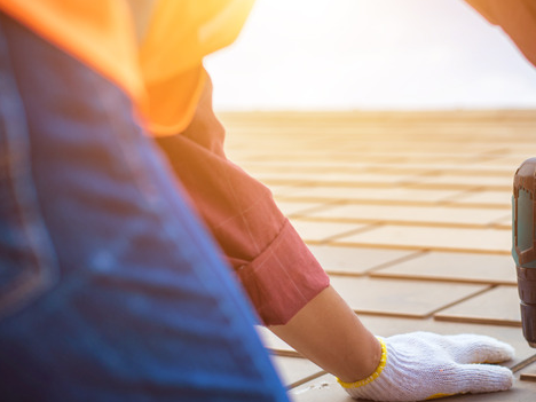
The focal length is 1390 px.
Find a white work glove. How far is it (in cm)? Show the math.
Pixel: (434, 367)
Opposite edges: (338, 380), (512, 357)
Apparent span = √((512 − 338)² + (380 − 357)²) = 176 px
Real span ≈ 18.6 cm
Depth = focal length × real span / apparent span = 1390 × 18.6 / 176 = 146.9 cm
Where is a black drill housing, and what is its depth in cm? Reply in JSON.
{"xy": [534, 257], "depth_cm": 148.4}
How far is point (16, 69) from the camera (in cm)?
86.6
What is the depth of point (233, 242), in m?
1.331
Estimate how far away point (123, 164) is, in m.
0.886
